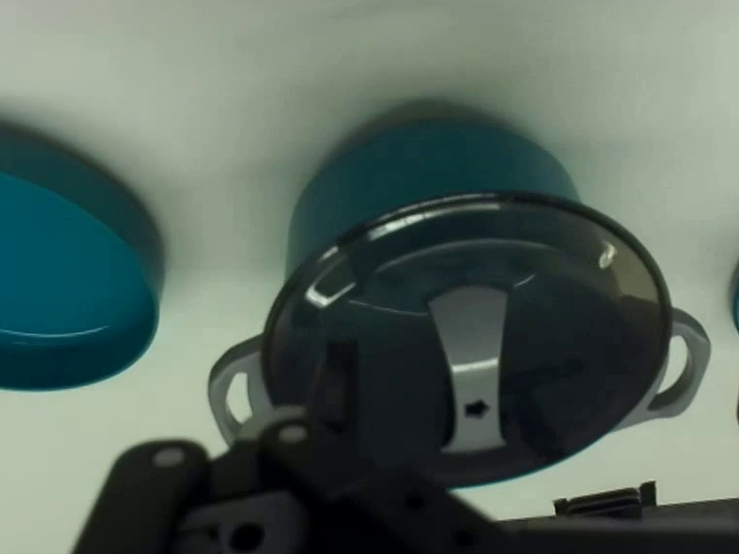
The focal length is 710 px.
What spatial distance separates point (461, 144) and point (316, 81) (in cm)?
5.2

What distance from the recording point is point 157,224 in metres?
0.273

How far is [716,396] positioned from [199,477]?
0.345 metres

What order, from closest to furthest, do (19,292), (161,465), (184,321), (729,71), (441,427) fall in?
(161,465)
(441,427)
(729,71)
(19,292)
(184,321)

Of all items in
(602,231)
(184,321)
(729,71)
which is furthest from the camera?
(184,321)

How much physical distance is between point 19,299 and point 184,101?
0.383ft

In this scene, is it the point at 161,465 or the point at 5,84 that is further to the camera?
the point at 5,84

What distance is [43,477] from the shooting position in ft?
1.311

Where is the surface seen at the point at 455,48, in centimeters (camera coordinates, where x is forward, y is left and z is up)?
(22.6, -2.8, 7.3)

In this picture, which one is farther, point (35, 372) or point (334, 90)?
point (35, 372)

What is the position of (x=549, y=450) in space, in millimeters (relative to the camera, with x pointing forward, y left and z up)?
(230, -59, -57)

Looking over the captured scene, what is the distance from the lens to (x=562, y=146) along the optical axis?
0.255 meters

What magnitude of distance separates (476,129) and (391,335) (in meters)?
0.082

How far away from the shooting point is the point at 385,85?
0.235m

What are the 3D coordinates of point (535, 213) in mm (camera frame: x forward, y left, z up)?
(174, -41, 16)

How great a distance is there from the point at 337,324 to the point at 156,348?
16.2 centimetres

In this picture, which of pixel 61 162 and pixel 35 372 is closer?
pixel 61 162

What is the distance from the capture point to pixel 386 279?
18.3 cm

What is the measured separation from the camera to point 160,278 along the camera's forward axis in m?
0.268

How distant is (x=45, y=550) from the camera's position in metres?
0.462

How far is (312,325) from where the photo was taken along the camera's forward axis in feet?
0.623

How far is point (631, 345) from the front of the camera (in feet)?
0.668
